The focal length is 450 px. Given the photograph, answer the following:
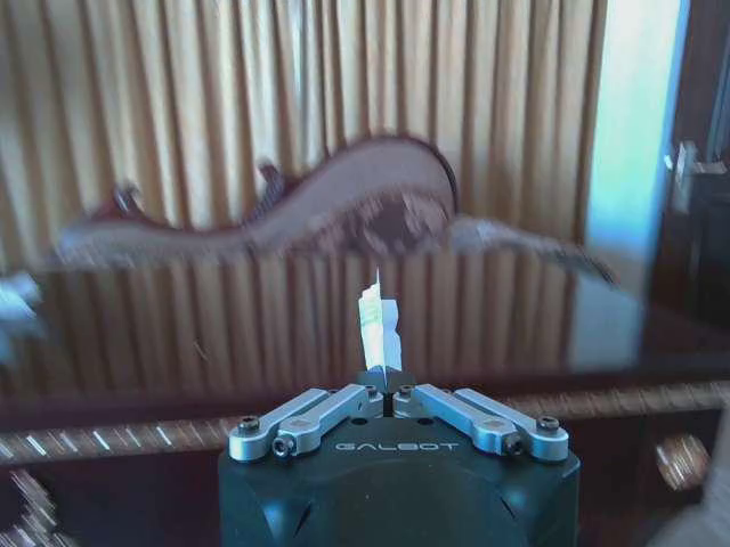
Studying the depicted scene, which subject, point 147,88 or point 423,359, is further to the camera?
point 147,88

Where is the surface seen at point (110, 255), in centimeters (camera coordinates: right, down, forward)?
(-89.7, -7.3, 159.4)

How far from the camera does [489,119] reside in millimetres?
2443

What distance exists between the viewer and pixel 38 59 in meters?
2.10

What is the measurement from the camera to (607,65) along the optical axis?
2.01m

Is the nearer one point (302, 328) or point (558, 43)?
point (302, 328)

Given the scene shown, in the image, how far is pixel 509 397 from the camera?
1.109 feet

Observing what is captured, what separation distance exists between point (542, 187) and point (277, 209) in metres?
1.58

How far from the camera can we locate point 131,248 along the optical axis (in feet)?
5.42

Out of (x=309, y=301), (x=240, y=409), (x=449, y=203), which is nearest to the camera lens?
(x=240, y=409)

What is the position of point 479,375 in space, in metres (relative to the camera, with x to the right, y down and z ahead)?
(0.092, 0.076, 0.342)

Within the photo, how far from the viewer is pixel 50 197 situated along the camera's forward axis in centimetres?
226.8

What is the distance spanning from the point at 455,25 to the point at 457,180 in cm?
79.4

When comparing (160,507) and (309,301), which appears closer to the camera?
(160,507)

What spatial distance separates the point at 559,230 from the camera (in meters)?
2.61

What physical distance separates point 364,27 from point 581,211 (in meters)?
1.57

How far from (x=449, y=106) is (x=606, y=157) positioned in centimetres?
82.7

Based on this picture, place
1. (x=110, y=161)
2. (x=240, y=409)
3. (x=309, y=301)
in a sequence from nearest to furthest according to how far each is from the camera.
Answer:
1. (x=240, y=409)
2. (x=309, y=301)
3. (x=110, y=161)

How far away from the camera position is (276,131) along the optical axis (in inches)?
89.71

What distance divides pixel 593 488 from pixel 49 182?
2.67 m

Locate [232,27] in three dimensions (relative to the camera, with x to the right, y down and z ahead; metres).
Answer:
(-0.623, -1.213, 2.161)

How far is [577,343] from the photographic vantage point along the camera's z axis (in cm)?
39.3

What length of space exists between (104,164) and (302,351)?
7.668 ft
